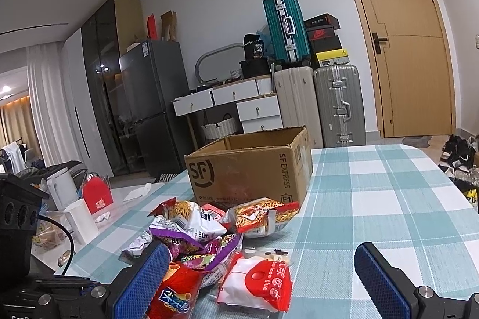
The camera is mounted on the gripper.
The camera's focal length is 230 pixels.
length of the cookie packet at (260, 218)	104 mm
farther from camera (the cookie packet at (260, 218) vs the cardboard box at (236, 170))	The cardboard box
